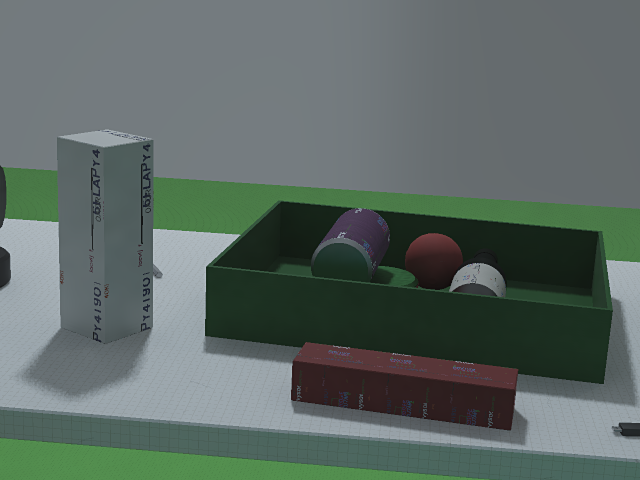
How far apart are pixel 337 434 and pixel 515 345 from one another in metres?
0.232

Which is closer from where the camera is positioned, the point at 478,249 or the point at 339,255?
the point at 339,255

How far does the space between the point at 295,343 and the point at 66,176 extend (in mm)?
282

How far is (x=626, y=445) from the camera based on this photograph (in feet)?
3.069

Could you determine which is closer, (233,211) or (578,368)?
(578,368)

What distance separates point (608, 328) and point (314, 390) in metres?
0.290

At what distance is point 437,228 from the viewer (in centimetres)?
136.2

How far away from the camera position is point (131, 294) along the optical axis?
1118 mm

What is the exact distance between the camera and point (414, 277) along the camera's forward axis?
1.237 metres

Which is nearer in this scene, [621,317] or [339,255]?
[339,255]

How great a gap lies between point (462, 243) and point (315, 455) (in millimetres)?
494

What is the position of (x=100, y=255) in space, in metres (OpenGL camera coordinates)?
(-0.214, -0.015, -1.081)

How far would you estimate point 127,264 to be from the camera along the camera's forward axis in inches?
43.49

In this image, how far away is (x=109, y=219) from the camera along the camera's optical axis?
1073 mm

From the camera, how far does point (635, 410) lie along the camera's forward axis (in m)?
1.006

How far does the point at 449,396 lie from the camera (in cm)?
95.7

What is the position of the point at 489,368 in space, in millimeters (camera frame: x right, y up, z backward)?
(151, -114, -985)

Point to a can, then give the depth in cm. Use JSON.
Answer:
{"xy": [352, 247], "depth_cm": 114.1}
